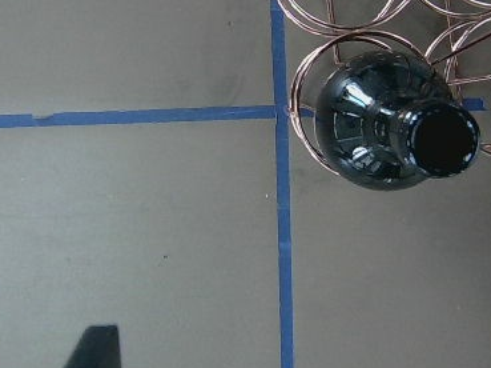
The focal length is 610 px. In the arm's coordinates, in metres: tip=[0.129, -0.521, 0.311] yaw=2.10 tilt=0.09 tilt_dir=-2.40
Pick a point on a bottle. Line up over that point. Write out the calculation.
Bottle: pixel (393, 130)
Where the gripper would land: (283, 179)
Error right in the image ≈ 0.040 m
Error up in the image ≈ 0.048 m
Image right, in the arm's axes = (cos(yaw), sin(yaw)) = (cos(2.10), sin(2.10)) = (-0.505, 0.863)
Image up, in the arm's axes = (-sin(yaw), cos(yaw)) = (-0.863, -0.505)
Move = error right × image right + error up × image up = 0.040 × (-0.505, 0.863) + 0.048 × (-0.863, -0.505) = (-0.062, 0.010) m
New position = tip + move = (0.129, -0.521) + (-0.062, 0.010) = (0.067, -0.511) m
Distance to move = √((-0.062)² + 0.010²) = 0.063 m
Lined up already (within 0.02 m)? 0.063 ≥ 0.02, so no
